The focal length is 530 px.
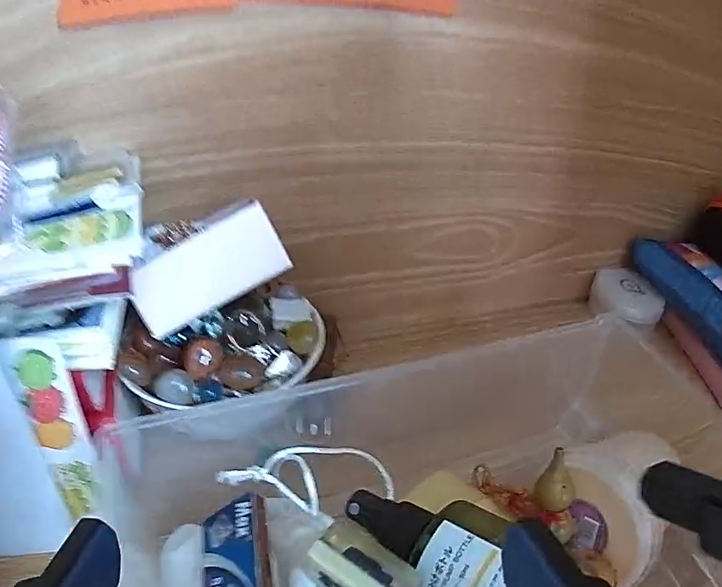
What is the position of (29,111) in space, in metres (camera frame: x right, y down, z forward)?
(-0.163, -0.101, 0.218)

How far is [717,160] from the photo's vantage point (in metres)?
0.389

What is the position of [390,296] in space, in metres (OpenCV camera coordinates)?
(0.020, 0.002, 0.352)

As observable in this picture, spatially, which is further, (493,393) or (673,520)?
(493,393)

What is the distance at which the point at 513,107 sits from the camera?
0.311 m

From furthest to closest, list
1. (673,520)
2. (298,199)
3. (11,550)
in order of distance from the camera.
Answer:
(298,199) > (11,550) > (673,520)

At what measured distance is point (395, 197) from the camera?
1.043 ft

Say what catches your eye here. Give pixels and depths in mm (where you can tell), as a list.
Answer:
- wooden bench (441,198): 329 mm
- clear plastic bin (603,377)
- small blue box (237,573): 145 mm
- dark spray bottle (449,556): 146 mm
- white cord (312,491)

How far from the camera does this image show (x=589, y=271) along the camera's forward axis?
407 millimetres

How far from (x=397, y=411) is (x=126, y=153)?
0.185 meters

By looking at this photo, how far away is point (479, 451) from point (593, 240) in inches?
8.59

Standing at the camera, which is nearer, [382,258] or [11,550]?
[11,550]

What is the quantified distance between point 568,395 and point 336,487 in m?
0.139

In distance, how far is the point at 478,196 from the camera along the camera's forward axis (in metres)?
0.337

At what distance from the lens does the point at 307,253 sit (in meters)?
0.316

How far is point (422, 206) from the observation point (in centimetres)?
32.7

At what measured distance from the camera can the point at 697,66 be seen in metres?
0.332

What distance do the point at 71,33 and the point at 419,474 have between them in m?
0.284
